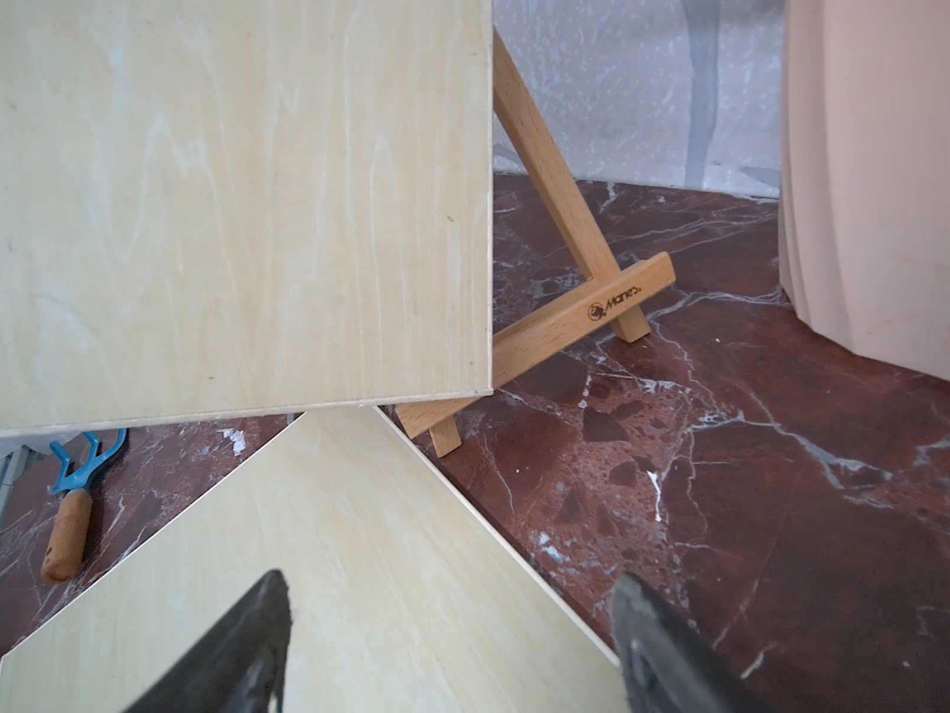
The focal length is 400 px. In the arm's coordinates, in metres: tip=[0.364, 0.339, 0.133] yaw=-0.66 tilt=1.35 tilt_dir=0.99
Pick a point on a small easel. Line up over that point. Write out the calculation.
Small easel: at (567, 319)
Going straight down, the gripper lands at: (542, 712)
Offset right in the picture ≈ 0.056 m
Offset up in the picture ≈ 0.163 m
Picture right, in the arm's axes = (cos(yaw), sin(yaw)) = (cos(-0.66), sin(-0.66)) = (0.790, -0.613)
Picture up, in the arm's axes = (-sin(yaw), cos(yaw)) = (0.613, 0.790)
Move = offset right * picture right + offset up * picture up = 0.056 * (0.790, -0.613) + 0.163 * (0.613, 0.790) = (0.144, 0.094) m
Target = tip + move = (0.364, 0.339) + (0.144, 0.094) = (0.508, 0.433) m
Length of the move = sqrt(0.144^2 + 0.094^2) = 0.172 m
Lined up already (within 0.02 m)? 0.172 >= 0.02, so no
